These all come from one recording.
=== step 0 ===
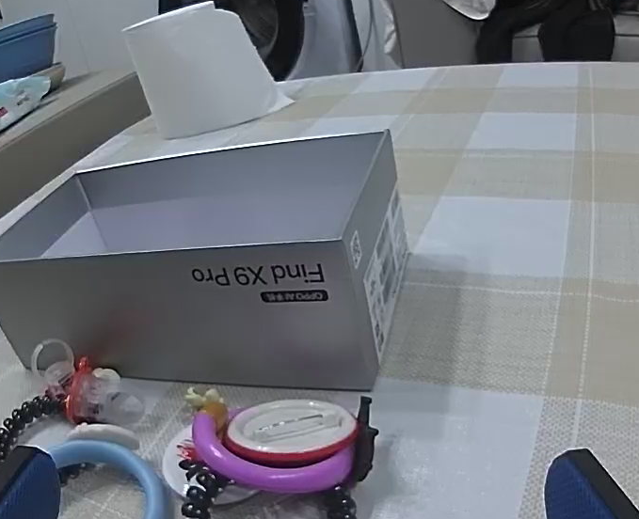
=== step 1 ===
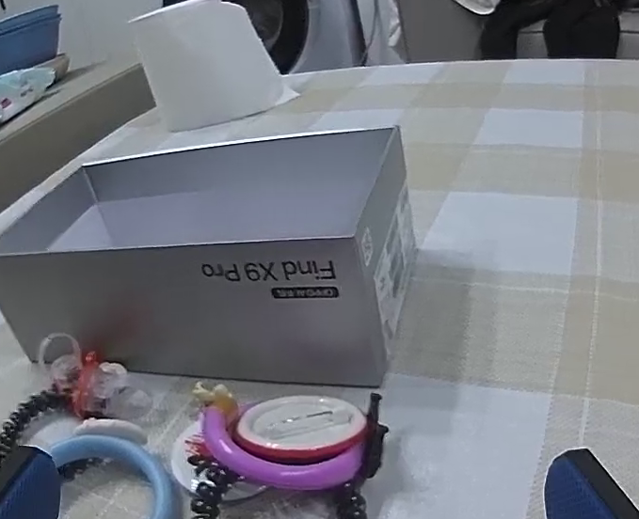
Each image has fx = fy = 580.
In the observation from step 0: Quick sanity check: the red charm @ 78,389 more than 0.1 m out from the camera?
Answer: yes
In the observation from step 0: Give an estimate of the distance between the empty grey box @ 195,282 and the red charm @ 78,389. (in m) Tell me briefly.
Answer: I get 0.067 m.
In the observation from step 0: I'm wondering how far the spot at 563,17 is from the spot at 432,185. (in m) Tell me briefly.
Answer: ~0.947 m
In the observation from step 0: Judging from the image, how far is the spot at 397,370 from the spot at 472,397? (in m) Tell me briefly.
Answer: Around 0.032 m, point to point.
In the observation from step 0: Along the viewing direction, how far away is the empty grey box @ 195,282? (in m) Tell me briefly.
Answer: It's about 0.199 m away.
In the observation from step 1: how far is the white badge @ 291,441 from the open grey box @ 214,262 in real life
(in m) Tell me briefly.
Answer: Best guess: 0.066 m.
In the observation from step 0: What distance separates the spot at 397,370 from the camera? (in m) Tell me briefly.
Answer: Looks like 0.215 m.
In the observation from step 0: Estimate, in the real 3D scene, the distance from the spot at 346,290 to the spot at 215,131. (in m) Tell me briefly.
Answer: approx 0.392 m
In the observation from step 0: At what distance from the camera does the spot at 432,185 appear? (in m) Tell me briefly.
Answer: Roughly 0.344 m.
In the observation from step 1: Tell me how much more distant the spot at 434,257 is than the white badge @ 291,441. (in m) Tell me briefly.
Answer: About 0.109 m.
